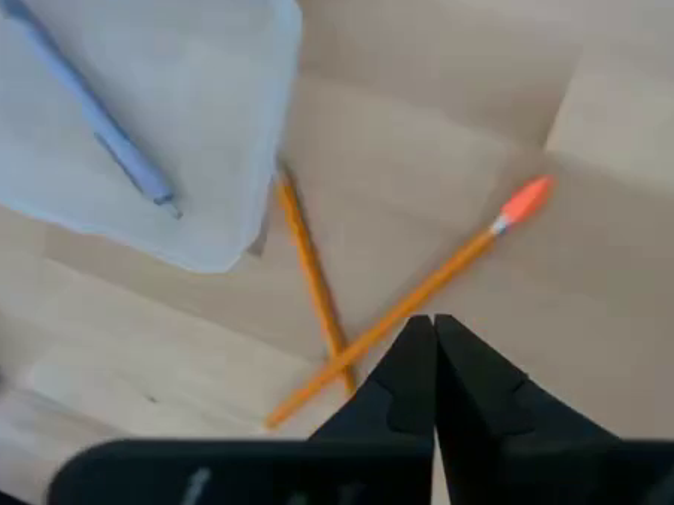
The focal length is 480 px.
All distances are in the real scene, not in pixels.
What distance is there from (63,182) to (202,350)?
0.12 meters

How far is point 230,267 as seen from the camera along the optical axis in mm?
263

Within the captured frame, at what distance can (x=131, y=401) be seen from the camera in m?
0.31

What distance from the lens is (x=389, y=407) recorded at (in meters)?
0.06

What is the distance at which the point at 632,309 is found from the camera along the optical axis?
0.21 metres

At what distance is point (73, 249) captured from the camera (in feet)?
0.95

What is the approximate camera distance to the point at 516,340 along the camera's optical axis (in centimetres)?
22.6

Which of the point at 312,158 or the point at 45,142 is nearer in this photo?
the point at 312,158

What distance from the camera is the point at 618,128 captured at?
0.19 m

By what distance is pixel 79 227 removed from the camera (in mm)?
285

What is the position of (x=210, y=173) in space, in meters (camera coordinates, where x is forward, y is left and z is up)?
(0.251, 0.062, 0.040)

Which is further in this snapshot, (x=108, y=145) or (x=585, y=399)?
(x=108, y=145)

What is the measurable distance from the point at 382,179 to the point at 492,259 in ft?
0.21

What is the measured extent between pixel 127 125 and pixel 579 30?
0.717 feet

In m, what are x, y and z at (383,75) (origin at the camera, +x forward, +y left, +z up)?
(0.216, -0.021, 0.079)

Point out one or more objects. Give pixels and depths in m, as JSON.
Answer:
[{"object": "pencils", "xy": [340, 341], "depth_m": 0.254}]

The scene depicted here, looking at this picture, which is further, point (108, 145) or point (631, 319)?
point (108, 145)

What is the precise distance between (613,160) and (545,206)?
34 millimetres
